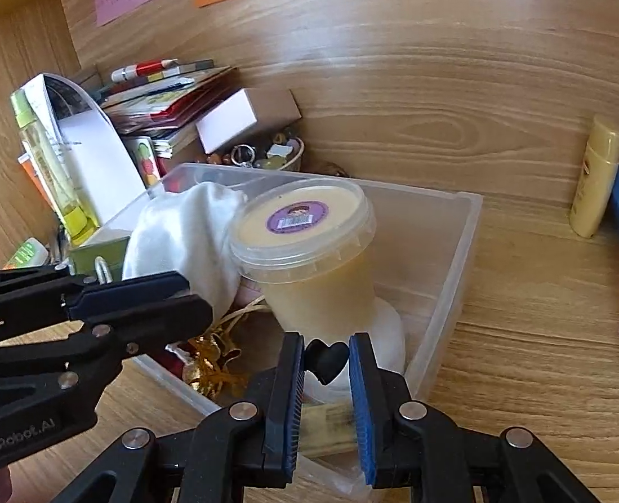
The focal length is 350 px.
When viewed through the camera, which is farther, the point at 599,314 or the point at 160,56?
the point at 160,56

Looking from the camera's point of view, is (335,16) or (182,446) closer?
(182,446)

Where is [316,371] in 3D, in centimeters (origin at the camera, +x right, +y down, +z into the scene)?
(0.2, 4.2, 11.6)

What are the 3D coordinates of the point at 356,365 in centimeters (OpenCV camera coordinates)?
(1.4, 3.4, 10.1)

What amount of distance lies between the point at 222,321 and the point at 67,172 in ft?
1.063

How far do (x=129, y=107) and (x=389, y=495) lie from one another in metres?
0.359

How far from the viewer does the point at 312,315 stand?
15.3 cm

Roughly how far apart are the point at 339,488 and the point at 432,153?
291 millimetres

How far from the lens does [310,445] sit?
13.9cm

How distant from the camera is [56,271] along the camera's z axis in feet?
0.491

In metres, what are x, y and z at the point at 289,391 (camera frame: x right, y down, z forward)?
(-0.005, 0.036, 0.085)

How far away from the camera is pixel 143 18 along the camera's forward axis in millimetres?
318

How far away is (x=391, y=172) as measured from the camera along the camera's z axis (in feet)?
1.096

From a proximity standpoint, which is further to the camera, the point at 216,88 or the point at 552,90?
the point at 216,88

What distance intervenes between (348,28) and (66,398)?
0.315m

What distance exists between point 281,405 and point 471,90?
11.09 inches

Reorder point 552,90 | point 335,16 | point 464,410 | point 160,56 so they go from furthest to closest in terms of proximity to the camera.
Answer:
point 160,56 → point 335,16 → point 552,90 → point 464,410

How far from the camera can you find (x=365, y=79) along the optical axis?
0.285 m

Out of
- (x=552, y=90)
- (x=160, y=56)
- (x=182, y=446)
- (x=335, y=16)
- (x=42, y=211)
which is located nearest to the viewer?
(x=182, y=446)

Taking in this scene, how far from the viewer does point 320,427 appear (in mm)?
144

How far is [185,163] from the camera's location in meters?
0.299

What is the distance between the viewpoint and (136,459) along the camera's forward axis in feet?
0.192

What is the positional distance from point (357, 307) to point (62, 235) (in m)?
0.449
